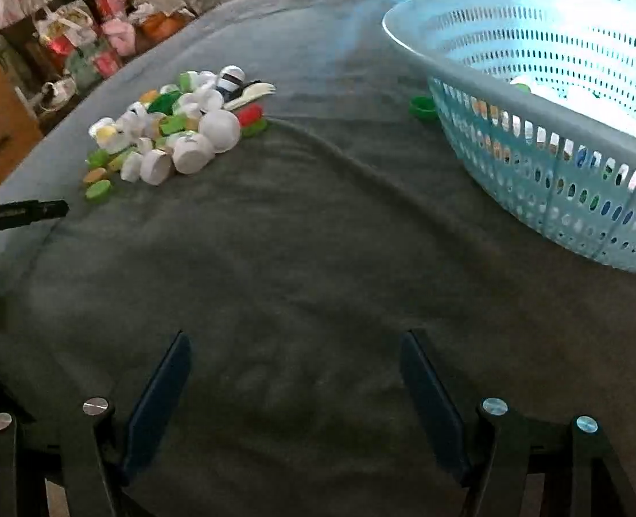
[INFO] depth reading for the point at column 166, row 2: 1309 mm.
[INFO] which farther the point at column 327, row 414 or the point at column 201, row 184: The point at column 201, row 184.
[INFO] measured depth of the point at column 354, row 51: 443 mm.
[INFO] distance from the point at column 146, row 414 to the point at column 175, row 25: 1913 mm.
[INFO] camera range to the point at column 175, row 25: 1394 mm.
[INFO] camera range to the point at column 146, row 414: 72 mm.
